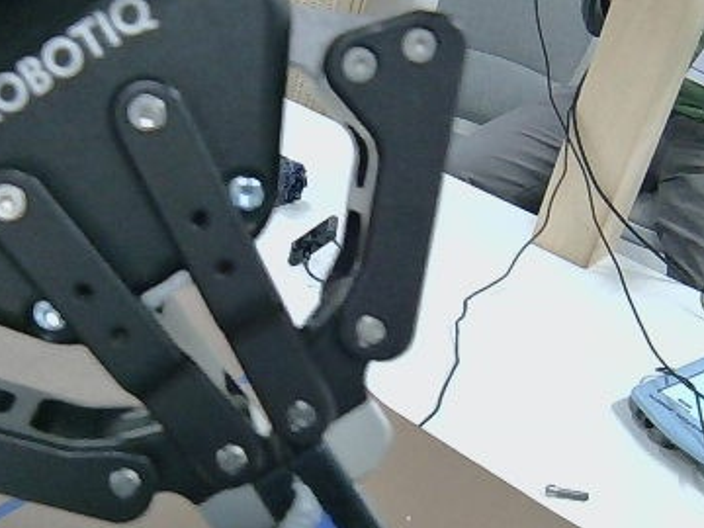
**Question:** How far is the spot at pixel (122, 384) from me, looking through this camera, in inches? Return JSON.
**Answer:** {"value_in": 5.7}

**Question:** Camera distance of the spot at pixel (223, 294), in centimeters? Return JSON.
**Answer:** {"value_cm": 14.3}

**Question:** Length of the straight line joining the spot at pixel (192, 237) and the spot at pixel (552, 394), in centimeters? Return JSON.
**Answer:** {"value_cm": 91.5}

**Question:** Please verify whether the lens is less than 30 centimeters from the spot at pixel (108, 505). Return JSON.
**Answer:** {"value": true}

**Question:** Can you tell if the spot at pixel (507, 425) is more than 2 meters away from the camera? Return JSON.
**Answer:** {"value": false}

